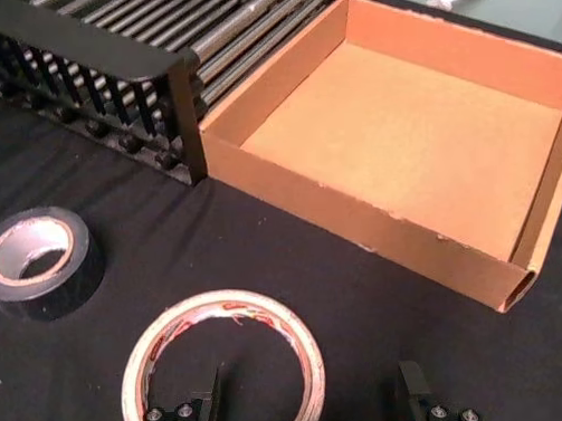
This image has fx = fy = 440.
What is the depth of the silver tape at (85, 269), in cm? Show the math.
Physical size ≈ 6.1 cm
Opposite edges: (6, 219), (69, 313)
Apparent size = √((69 - 6)² + (313 - 219)²) = 113 px
Depth = focal length · physical size / apparent size = 440 · 6.1 / 113 = 23.8 cm
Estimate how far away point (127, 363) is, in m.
0.215
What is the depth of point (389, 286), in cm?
24.0
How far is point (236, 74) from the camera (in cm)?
28.3
